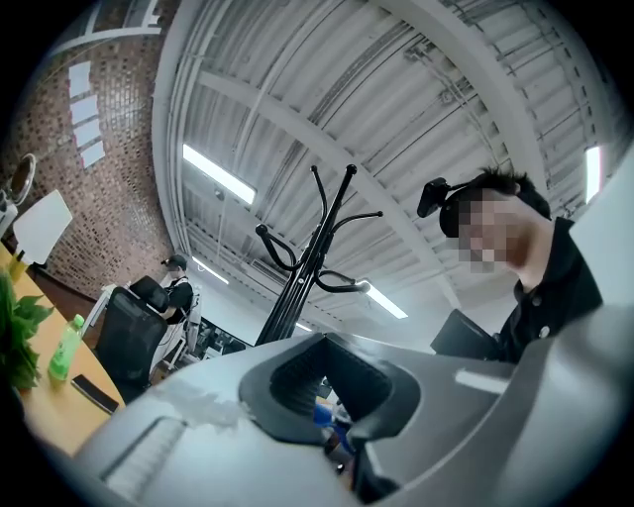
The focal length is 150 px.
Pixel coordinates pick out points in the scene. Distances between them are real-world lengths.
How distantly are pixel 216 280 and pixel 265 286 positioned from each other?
2.330m

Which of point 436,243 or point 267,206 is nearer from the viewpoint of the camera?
point 436,243

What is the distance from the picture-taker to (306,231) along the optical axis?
93.71 inches

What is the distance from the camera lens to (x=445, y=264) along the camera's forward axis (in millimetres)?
2027

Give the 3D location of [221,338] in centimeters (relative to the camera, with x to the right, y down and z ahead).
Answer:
(-327.8, 252.9, 388.7)

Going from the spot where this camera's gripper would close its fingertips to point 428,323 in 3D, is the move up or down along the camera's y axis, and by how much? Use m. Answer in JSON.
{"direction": "down", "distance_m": 1.269}

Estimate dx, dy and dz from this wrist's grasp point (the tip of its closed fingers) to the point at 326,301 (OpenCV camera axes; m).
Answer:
(0.059, 1.096, 3.842)

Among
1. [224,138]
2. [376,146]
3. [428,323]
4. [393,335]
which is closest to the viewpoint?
[376,146]

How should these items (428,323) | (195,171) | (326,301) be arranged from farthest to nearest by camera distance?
(326,301) → (428,323) → (195,171)

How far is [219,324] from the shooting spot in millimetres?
3979

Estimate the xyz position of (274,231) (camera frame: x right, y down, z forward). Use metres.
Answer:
(-0.871, -0.499, 2.549)

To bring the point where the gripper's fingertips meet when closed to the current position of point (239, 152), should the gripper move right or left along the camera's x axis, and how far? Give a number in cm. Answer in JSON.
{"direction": "left", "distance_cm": 98.3}

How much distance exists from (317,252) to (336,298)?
11.561ft

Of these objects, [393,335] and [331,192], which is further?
[393,335]

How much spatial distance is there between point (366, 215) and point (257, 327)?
5.349 m

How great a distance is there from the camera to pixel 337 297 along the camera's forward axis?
3.621 metres

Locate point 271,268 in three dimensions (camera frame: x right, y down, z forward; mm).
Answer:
(-1145, 213, 3176)

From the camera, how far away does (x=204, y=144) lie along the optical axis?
1586 mm

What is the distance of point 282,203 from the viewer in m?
2.110

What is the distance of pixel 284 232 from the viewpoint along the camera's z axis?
2531mm

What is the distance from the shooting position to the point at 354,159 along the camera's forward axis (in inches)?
54.50

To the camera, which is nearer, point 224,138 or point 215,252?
point 224,138

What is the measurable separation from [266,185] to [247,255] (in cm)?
201.2

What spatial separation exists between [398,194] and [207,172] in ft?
7.320

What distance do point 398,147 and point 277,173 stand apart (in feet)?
4.896

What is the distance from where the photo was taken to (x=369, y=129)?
1.179 meters

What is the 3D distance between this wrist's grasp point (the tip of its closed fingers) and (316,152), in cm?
160.0
